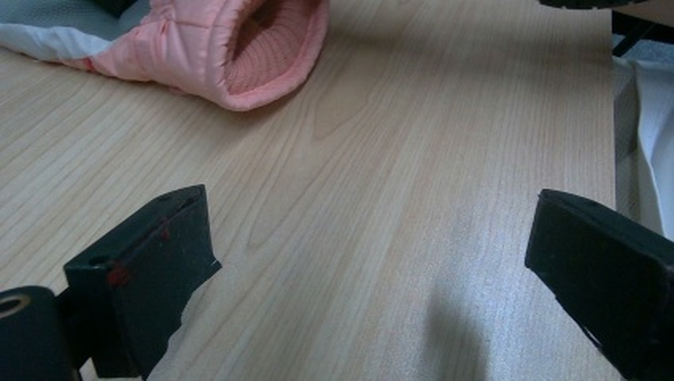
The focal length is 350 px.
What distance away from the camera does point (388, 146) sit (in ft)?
0.512

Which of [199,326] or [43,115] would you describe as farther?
[43,115]

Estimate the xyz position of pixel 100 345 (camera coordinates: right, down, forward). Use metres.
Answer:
(-0.043, 0.028, 0.062)

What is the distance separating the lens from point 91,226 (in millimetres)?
133

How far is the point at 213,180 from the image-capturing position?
0.145 meters

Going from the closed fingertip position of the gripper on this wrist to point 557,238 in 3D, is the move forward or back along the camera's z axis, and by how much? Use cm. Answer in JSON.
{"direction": "back", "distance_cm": 3.3}

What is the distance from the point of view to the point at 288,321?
0.114 metres

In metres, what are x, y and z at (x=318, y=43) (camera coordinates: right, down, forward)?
(-0.009, -0.076, 0.176)

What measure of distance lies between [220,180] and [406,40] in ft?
0.445

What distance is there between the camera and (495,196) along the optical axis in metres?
0.142

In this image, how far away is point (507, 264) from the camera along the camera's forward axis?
125mm

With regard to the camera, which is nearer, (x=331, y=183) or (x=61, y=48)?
(x=331, y=183)

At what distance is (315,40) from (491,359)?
0.518 ft

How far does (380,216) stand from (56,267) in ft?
0.395

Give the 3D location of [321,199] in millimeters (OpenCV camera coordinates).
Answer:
(-6, 3, 140)

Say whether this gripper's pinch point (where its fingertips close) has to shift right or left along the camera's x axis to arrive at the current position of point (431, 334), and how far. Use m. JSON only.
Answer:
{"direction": "right", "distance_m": 0.021}

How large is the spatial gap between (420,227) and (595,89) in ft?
0.431

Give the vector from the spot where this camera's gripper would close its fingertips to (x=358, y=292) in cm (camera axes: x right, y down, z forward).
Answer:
(-0.2, 2.8, 0.6)

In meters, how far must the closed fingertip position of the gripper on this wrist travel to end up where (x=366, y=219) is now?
0.022

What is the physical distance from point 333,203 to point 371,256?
0.027 metres

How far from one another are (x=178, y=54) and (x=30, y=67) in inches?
4.39

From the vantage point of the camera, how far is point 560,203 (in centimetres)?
8.0

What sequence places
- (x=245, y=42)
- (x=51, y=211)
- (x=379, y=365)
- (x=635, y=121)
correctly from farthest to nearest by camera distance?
1. (x=635, y=121)
2. (x=245, y=42)
3. (x=51, y=211)
4. (x=379, y=365)

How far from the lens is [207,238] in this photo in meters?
0.091

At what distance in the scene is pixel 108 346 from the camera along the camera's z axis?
0.204 ft

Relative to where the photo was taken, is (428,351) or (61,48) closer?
(428,351)

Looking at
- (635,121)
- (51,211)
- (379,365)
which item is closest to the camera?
(379,365)
